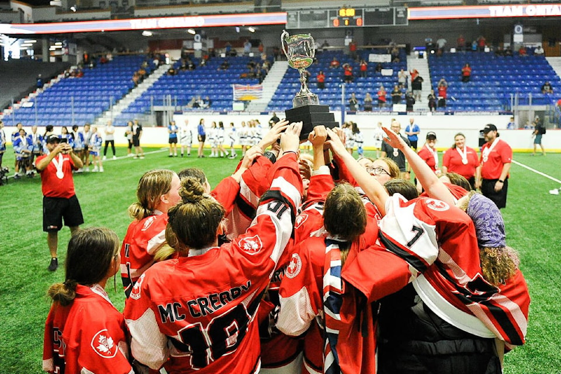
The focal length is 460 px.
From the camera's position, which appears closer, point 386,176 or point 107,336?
point 107,336

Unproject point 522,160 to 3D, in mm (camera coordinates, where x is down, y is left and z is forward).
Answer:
(-1061, -9882, 18719)

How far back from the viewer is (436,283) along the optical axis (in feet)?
6.90

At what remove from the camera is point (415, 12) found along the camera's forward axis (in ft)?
94.1

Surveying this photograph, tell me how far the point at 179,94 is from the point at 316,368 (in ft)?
96.6

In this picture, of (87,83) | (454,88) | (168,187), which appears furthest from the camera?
(87,83)

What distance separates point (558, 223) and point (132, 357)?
879cm

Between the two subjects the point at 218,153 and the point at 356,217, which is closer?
the point at 356,217

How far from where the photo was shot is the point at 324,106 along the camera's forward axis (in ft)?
8.95

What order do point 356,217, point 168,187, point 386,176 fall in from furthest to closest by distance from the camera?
point 386,176 > point 168,187 > point 356,217

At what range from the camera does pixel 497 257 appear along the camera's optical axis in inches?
81.8

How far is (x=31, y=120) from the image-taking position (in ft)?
96.4

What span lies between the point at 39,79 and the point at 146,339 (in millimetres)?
38126

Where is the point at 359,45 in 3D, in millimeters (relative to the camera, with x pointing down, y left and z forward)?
(-10192, -5653, 33000)

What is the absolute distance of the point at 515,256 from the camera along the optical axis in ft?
7.11

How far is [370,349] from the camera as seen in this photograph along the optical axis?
2098mm

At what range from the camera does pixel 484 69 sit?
29047 millimetres

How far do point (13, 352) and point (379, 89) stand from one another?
2613 centimetres

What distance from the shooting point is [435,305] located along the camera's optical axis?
2.12 m

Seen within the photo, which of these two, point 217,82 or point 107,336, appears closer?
point 107,336

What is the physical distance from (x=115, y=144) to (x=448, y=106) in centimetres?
1934

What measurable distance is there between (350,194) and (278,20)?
30527 mm

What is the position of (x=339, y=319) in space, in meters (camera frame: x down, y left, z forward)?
(0.57, -0.25, 1.97)
